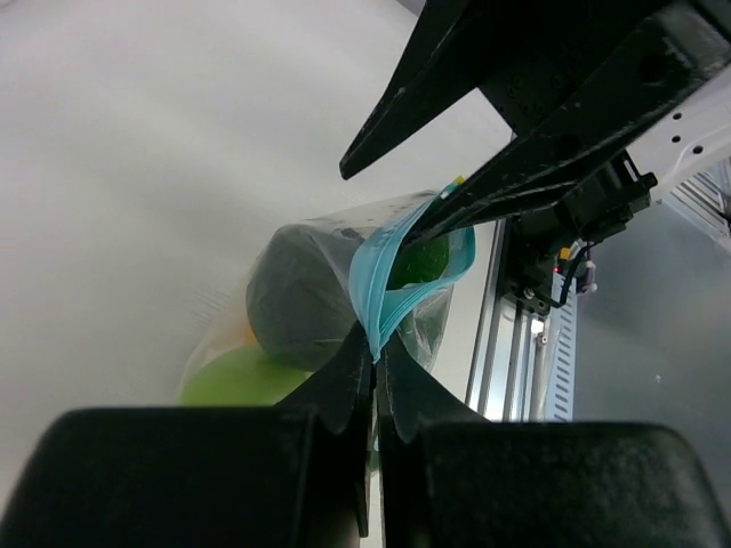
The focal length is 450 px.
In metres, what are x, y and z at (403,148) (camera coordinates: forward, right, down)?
(0.501, 0.036, -0.141)

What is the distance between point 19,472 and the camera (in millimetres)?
249

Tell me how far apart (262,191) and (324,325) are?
0.868 ft

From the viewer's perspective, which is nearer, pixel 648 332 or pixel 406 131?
pixel 406 131

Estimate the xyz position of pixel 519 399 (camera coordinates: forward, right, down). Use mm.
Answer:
(439, 146, 123)

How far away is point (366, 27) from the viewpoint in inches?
21.83

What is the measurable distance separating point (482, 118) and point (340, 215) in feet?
0.969

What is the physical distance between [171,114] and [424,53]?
0.291 meters

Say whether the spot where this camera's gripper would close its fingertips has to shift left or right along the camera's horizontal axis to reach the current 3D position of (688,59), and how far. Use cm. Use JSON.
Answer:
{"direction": "right", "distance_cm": 8.0}

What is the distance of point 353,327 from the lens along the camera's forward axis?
0.448 ft

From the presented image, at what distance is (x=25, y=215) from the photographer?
299 mm

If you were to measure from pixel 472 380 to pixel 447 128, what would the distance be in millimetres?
311

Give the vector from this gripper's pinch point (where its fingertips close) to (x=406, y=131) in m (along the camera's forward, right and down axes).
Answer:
(0.050, 0.015, -0.083)

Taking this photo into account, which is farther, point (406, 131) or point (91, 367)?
point (91, 367)

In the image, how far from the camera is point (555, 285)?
0.529 meters

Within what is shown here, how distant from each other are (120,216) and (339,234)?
0.243 meters

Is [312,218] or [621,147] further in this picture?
[312,218]

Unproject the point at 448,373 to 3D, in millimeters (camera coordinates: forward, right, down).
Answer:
(413, 71, 92)

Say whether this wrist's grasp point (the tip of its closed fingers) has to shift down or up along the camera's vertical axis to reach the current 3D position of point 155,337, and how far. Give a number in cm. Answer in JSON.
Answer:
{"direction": "down", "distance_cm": 2.4}

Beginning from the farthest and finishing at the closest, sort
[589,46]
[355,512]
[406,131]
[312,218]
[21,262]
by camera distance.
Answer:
[312,218] > [21,262] > [406,131] > [589,46] > [355,512]

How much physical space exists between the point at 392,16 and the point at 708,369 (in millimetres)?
653

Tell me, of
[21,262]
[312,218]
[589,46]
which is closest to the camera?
[589,46]

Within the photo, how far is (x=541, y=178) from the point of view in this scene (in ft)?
0.599

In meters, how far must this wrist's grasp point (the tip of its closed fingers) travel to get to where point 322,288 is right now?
0.026

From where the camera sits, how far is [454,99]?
20.1 centimetres

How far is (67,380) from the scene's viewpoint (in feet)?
0.903

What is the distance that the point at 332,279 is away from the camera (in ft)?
0.517
